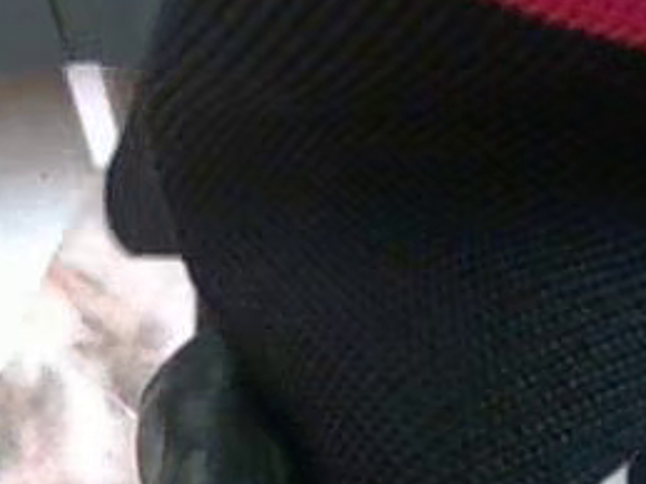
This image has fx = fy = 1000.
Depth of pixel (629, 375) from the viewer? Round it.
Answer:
6 centimetres
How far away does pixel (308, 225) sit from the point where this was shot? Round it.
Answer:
7 centimetres
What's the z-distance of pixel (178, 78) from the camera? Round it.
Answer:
7 centimetres
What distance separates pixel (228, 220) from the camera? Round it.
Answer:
7 centimetres
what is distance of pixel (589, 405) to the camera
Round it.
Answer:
6 centimetres
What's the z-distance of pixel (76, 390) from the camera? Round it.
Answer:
89 centimetres
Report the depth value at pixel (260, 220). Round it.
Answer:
7 centimetres
